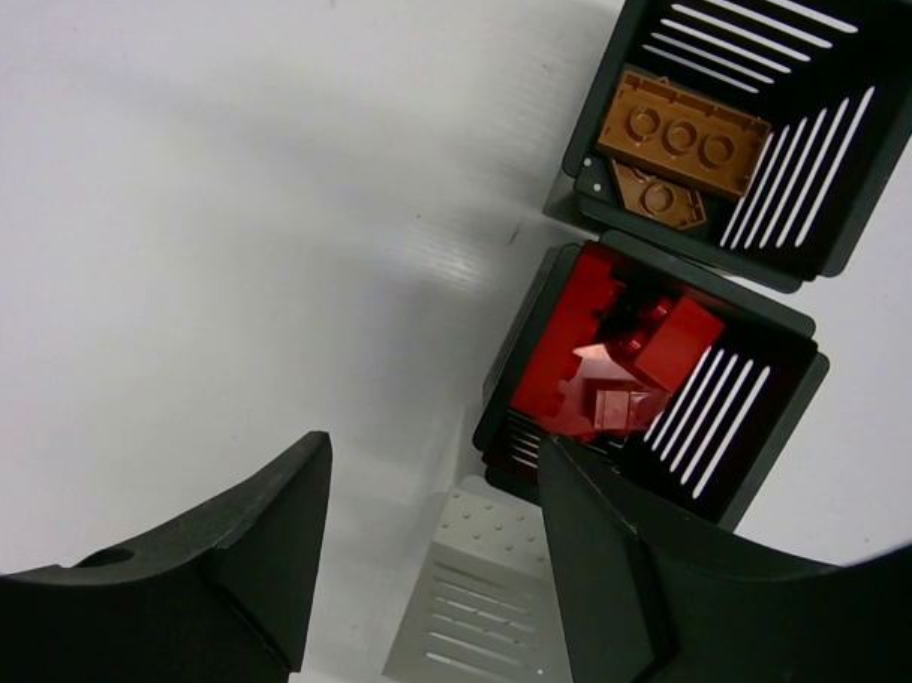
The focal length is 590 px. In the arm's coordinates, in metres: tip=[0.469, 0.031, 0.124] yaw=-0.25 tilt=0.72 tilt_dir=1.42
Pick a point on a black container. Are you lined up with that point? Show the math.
Black container: pixel (833, 90)
Where the gripper would land if lowered vertically: (459, 363)
Offset right in the image ≈ 0.129 m
Offset up in the image ≈ 0.103 m
Image right, in the arm's axes = (cos(yaw), sin(yaw)) = (cos(-0.25), sin(-0.25)) = (0.969, -0.247)
Image up, in the arm's axes = (-sin(yaw), cos(yaw)) = (0.247, 0.969)
Move = offset right × image right + offset up × image up = 0.129 × (0.969, -0.247) + 0.103 × (0.247, 0.969) = (0.150, 0.068) m
New position = tip + move = (0.469, 0.031) + (0.150, 0.068) = (0.619, 0.099) m
Length of the move = √(0.150² + 0.068²) = 0.165 m
Lined up (within 0.02 m)? 0.165 ≥ 0.02, so no
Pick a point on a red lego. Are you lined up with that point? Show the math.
Red lego: pixel (661, 352)
Where the gripper would land if lowered vertically: (459, 363)
Offset right in the image ≈ 0.076 m
Offset up in the image ≈ 0.014 m
Image right, in the arm's axes = (cos(yaw), sin(yaw)) = (cos(-0.25), sin(-0.25)) = (0.969, -0.247)
Image up, in the arm's axes = (-sin(yaw), cos(yaw)) = (0.247, 0.969)
Move = offset right × image right + offset up × image up = 0.076 × (0.969, -0.247) + 0.014 × (0.247, 0.969) = (0.077, -0.005) m
New position = tip + move = (0.469, 0.031) + (0.077, -0.005) = (0.546, 0.026) m
Length of the move = √(0.077² + (-0.005)²) = 0.077 m
Lined up (within 0.02 m)? 0.077 ≥ 0.02, so no
